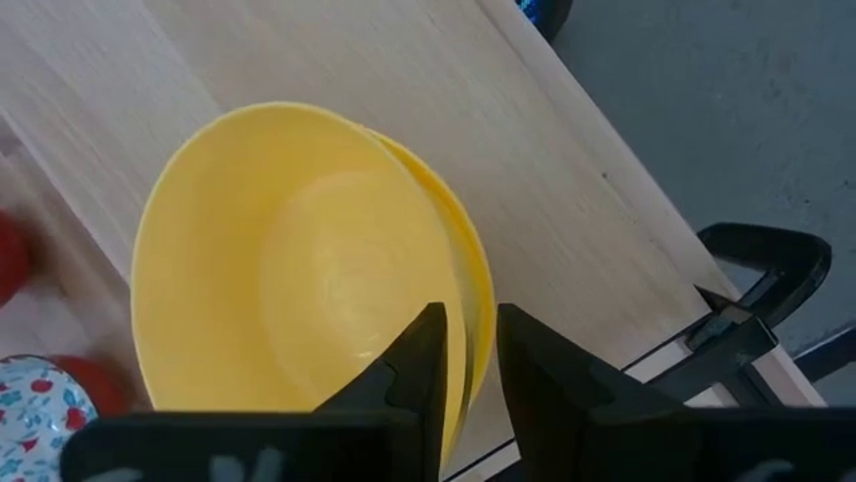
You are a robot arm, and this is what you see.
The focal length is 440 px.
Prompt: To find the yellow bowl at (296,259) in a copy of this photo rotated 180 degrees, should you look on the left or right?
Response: Right

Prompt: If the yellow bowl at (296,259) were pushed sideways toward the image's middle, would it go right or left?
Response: Right

